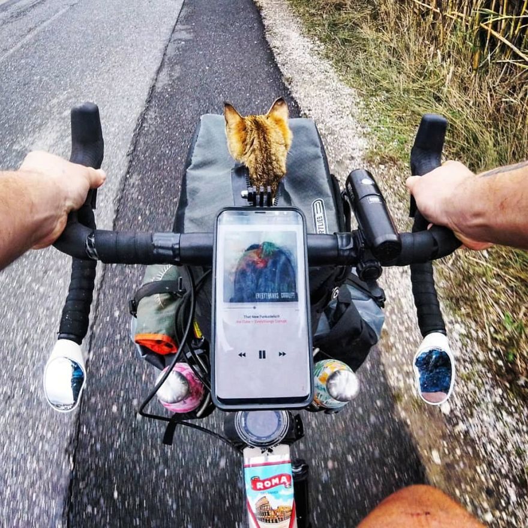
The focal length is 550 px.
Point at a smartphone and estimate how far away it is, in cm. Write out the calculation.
Location: (261, 309)
Edge pixels: (260, 209), (261, 408)
Apparent span = √((261 - 260)² + (408 - 209)²) = 199 px
Real span ≈ 17.2 cm
Distance = focal length · real span / apparent span = 550 · 17.2 / 199 = 47.5 cm
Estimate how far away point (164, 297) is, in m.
0.68
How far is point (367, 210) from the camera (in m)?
0.48
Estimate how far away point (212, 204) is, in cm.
65.0
